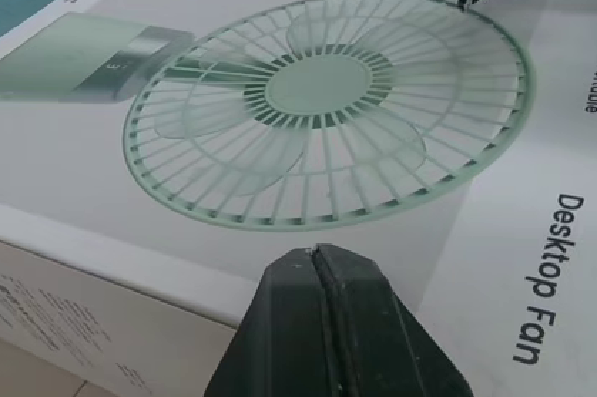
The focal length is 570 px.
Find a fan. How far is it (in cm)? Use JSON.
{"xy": [335, 110], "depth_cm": 14.9}
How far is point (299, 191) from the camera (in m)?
0.13
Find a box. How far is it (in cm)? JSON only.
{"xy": [97, 185], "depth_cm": 14.7}
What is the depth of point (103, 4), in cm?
23.4
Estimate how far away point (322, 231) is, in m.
0.12
